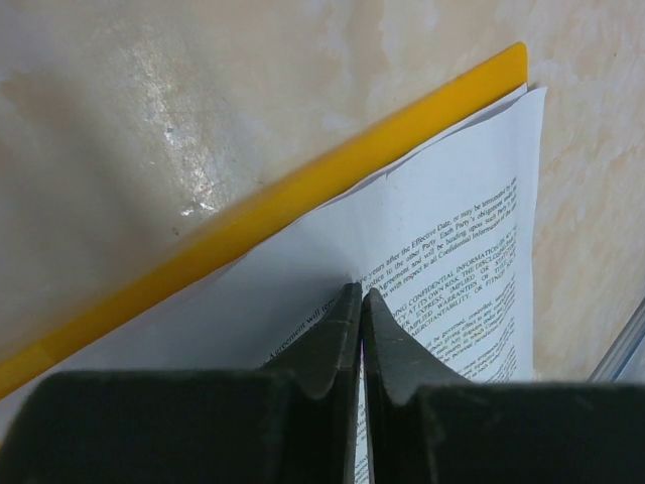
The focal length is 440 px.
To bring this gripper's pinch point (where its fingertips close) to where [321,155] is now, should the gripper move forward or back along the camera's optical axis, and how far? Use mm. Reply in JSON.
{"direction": "back", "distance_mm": 21}

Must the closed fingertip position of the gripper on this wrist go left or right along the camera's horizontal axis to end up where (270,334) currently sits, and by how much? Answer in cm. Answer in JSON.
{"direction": "left", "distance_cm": 2.8}

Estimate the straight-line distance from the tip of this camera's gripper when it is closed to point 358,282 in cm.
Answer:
0.6

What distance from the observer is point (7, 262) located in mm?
89

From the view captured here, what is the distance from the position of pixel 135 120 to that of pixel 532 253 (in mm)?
224

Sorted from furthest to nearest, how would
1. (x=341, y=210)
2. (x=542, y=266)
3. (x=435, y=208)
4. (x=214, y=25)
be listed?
(x=542, y=266)
(x=435, y=208)
(x=341, y=210)
(x=214, y=25)

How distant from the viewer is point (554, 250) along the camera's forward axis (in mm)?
265

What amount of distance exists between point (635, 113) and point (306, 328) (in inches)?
11.40

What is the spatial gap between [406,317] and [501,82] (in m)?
0.104

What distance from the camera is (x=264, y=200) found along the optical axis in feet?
0.394

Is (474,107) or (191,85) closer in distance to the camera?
(191,85)

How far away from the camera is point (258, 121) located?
11.2cm

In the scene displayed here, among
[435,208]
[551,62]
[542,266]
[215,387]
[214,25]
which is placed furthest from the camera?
[542,266]

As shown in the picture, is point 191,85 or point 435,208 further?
point 435,208

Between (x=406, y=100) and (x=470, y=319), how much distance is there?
0.374 ft

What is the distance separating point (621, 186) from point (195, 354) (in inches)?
13.00

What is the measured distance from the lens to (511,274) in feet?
0.724

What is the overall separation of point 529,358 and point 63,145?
0.298 metres

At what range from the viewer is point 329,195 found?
13.4 centimetres

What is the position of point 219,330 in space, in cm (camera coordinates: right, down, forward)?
(-2.8, 2.4, 12.3)

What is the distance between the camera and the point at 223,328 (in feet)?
0.407

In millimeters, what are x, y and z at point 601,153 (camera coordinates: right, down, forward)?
(180, -57, 266)

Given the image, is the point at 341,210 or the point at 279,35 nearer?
the point at 279,35

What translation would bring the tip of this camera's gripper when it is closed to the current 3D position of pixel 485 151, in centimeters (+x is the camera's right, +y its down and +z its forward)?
(5.4, -5.6, 2.4)

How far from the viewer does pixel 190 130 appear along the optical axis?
102 mm

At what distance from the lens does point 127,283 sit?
0.104m

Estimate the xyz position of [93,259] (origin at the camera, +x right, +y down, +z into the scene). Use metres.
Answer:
(-0.049, 0.004, 0.098)
